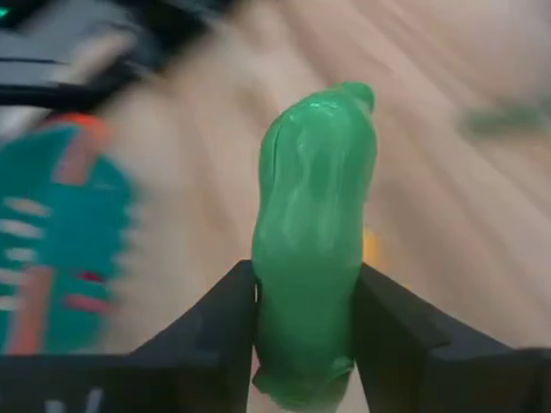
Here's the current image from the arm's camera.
How far away does the spot at [161, 281] sit from the point where this was shot?
Answer:
336 millimeters
What depth would a depth sensor at the camera report for the spot at [480, 44]?
Answer:
291 millimeters
Which is closest to the camera between the spot at [521, 185] and the spot at [470, 355]?
Answer:
the spot at [470, 355]
What's the depth of the spot at [443, 309] in this frame?
Answer:
230 millimeters
